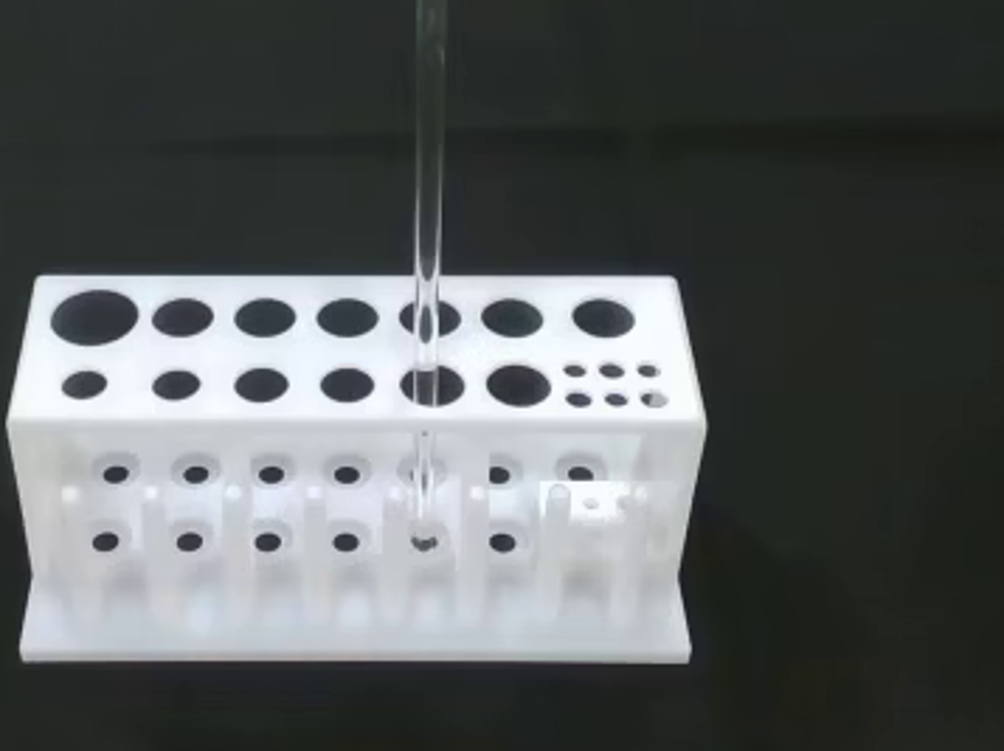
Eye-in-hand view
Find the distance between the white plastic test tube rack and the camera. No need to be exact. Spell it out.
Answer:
Five hundred sixty millimetres
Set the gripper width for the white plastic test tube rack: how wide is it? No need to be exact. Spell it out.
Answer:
One hundred thirty-one millimetres
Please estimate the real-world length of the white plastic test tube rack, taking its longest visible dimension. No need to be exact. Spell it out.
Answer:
Two hundred twenty-seven millimetres
